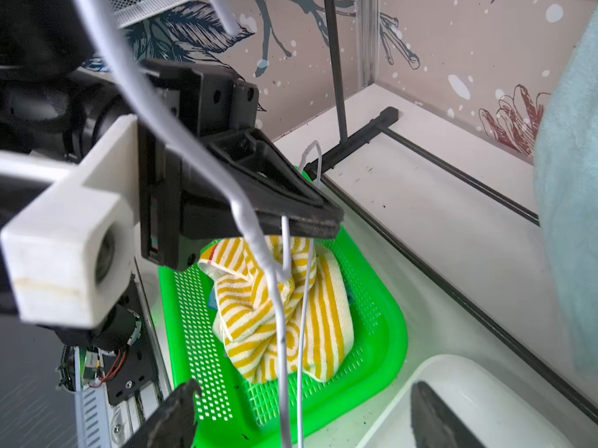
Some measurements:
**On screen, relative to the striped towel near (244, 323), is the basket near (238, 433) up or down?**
down

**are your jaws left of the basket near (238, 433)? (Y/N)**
N

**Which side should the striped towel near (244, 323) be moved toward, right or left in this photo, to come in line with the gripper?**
right

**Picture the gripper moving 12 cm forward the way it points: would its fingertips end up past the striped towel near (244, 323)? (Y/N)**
N

